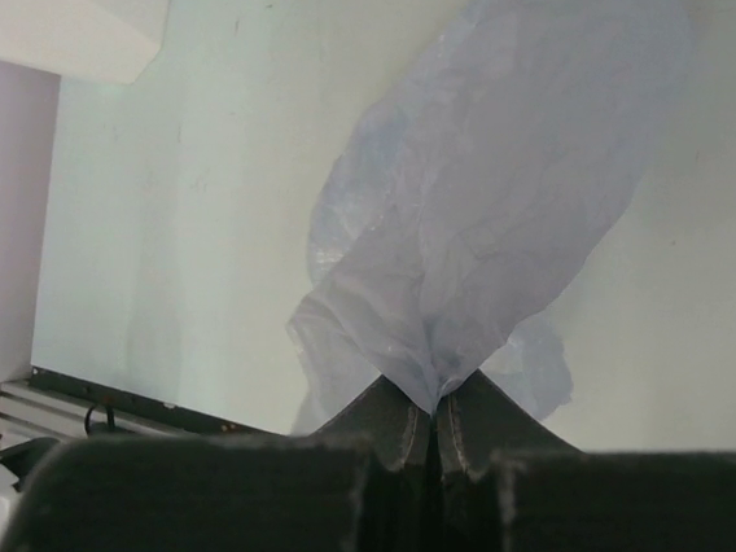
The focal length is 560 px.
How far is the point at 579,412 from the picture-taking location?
0.429 metres

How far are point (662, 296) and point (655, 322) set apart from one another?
0.068 ft

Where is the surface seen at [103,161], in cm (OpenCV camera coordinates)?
(-33.7, -14.8, 76.1)

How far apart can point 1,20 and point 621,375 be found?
657 mm

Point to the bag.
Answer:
(495, 204)

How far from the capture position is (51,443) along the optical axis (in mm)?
611

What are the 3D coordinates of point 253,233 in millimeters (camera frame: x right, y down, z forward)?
(-121, -45, 619)

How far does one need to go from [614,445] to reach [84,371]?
65.0 centimetres

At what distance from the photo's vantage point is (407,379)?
101mm

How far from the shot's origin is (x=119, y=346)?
2.385ft

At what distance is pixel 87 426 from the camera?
29.55 inches

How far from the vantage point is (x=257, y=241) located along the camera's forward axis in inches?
24.25

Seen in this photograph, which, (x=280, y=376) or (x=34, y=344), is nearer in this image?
(x=280, y=376)

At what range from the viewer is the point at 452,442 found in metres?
0.074

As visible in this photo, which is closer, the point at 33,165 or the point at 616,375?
the point at 616,375

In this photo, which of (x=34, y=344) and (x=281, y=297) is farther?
(x=34, y=344)

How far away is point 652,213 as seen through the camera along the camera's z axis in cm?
40.5

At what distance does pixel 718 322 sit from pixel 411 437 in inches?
15.37
